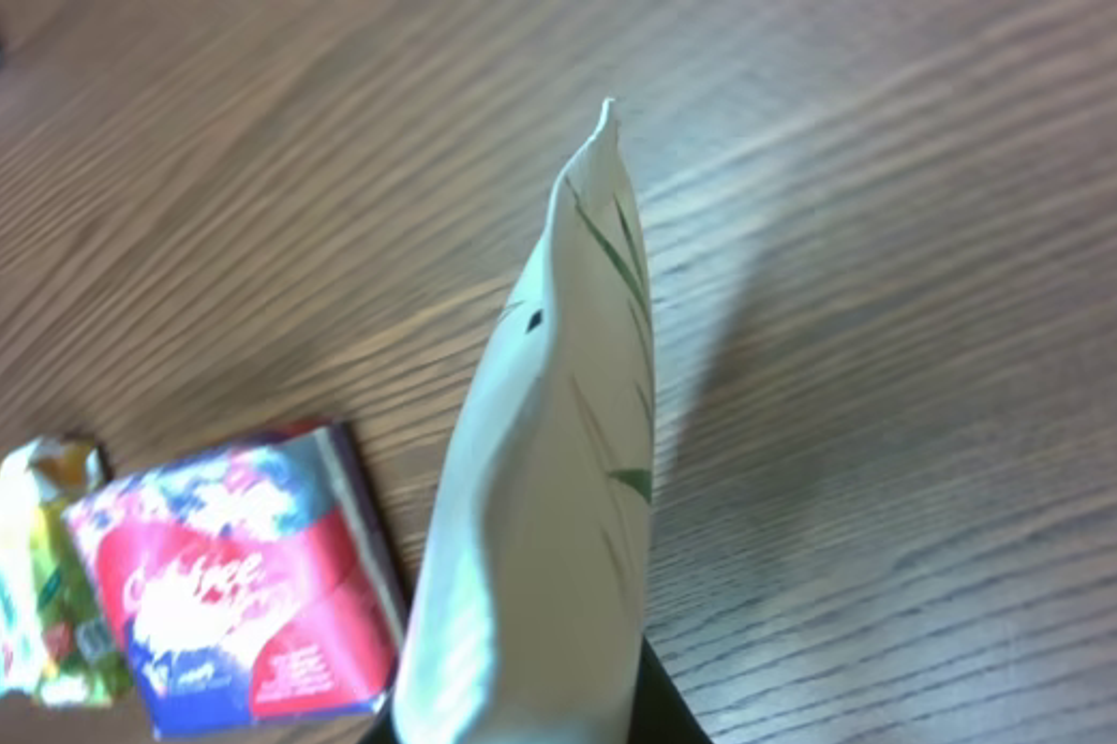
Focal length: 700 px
width across the snack pack at 232,547: 13.0 cm
the snack pack at 232,547 depth estimate: 28.1 cm
